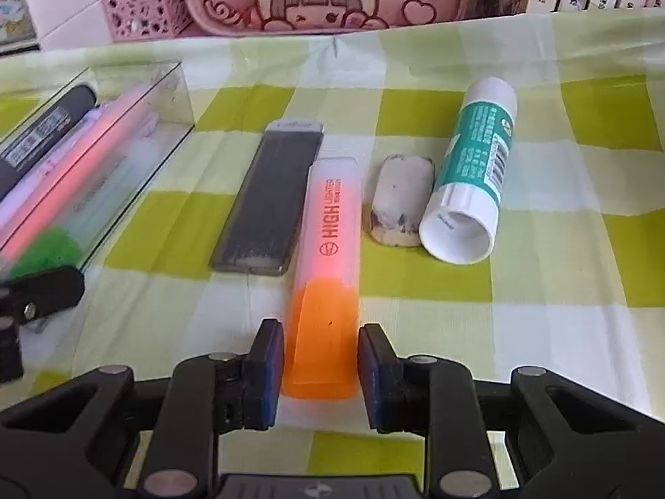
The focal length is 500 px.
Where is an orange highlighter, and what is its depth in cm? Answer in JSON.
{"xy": [325, 276], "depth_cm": 16.4}
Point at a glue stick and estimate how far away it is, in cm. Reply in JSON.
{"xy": [472, 175], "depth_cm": 19.2}
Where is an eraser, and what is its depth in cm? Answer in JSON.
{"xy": [401, 199], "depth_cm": 21.4}
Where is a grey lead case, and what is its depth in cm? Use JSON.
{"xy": [265, 197], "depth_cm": 23.6}
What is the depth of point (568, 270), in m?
0.186
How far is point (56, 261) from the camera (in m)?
0.203
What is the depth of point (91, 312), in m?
0.195
